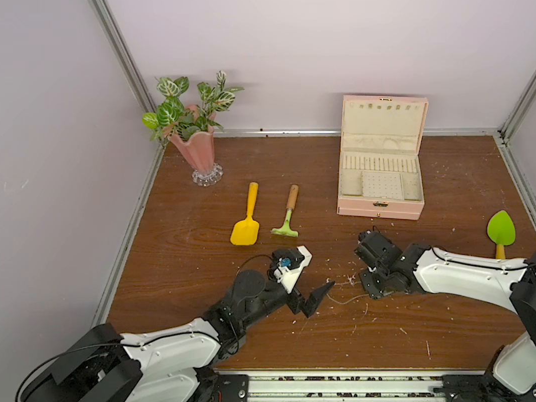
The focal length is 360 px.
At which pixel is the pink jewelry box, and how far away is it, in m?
(381, 171), 1.049 m
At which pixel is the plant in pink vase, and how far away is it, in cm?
(192, 128), 96.6 cm
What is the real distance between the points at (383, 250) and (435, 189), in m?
0.457
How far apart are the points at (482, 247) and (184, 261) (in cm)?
79.3
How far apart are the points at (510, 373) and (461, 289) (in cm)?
18.8
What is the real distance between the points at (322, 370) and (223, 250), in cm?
38.3
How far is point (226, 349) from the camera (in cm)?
63.4
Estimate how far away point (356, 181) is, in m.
1.044
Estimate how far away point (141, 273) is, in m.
0.940
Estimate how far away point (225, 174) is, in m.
1.138
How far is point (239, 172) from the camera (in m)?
1.137
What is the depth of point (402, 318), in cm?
85.0
